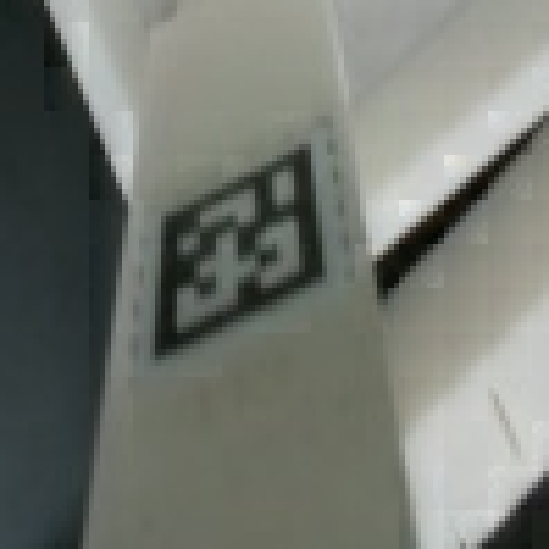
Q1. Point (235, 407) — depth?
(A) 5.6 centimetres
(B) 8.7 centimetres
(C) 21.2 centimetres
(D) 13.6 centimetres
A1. (B) 8.7 centimetres

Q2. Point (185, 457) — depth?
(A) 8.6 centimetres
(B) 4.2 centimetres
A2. (A) 8.6 centimetres

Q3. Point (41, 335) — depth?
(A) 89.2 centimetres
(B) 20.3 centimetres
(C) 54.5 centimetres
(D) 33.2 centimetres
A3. (B) 20.3 centimetres

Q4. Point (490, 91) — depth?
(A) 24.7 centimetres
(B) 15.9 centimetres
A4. (B) 15.9 centimetres

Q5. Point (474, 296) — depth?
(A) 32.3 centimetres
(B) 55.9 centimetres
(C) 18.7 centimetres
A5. (C) 18.7 centimetres

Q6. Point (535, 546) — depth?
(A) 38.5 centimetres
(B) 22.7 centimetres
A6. (B) 22.7 centimetres

